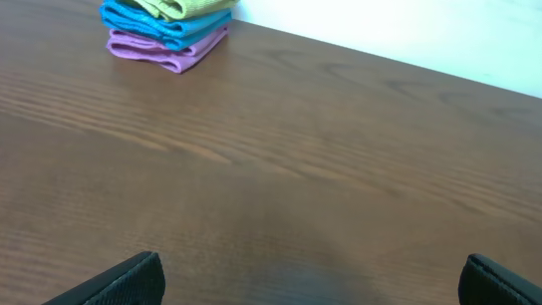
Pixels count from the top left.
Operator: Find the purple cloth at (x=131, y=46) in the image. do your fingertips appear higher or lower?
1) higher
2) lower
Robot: 2) lower
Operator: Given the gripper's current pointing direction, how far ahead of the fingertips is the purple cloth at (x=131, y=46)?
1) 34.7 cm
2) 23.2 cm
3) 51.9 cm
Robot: 1) 34.7 cm
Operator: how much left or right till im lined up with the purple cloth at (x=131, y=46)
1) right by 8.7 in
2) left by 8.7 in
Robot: 2) left by 8.7 in
